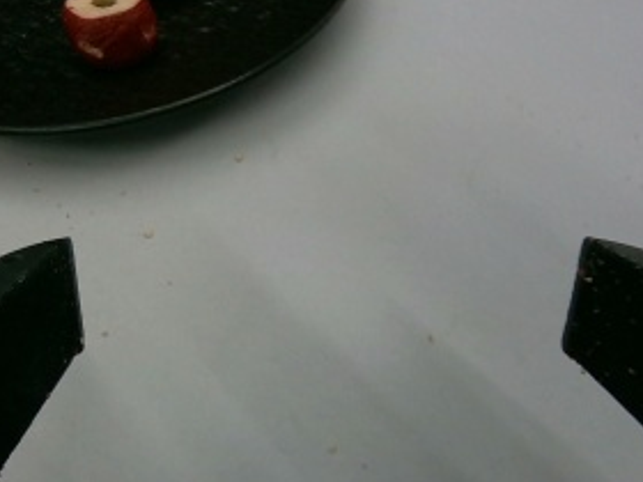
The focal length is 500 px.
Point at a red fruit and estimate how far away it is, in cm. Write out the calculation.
Position in the image: (109, 12)
Edges: (65, 25), (155, 25)
Apparent span = 155 - 65 = 90 px
Actual span ~ 2.9 cm
Distance = focal length * actual span / apparent span = 500 * 2.9 / 90 = 16.1 cm
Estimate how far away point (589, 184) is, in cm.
15.7
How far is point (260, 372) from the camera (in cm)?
12.9
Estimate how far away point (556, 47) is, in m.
0.193
